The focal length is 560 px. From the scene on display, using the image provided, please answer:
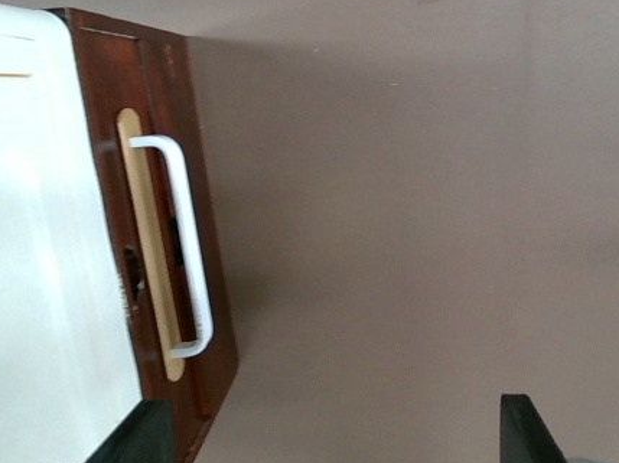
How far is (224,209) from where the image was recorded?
1.904 ft

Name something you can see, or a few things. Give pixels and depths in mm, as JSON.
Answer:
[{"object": "handle", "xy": [192, 250], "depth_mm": 425}]

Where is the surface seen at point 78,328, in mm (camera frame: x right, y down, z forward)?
(-129, 54, 335)

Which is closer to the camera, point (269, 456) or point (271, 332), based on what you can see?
point (271, 332)

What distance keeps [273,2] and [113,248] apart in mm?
280

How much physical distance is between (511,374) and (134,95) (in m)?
0.462

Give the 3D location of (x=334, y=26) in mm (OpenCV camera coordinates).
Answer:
(23, -192, 515)

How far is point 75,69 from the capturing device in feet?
1.151

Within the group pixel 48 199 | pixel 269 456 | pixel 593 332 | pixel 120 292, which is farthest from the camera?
pixel 269 456

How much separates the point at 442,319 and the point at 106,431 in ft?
1.146

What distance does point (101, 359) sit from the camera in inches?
13.93

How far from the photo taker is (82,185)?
0.350 metres

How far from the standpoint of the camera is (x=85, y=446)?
333 millimetres

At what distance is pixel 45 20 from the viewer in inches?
12.89

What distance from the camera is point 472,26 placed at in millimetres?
498

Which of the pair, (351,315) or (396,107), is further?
(351,315)

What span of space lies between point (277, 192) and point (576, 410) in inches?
15.82

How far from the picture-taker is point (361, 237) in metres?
0.570
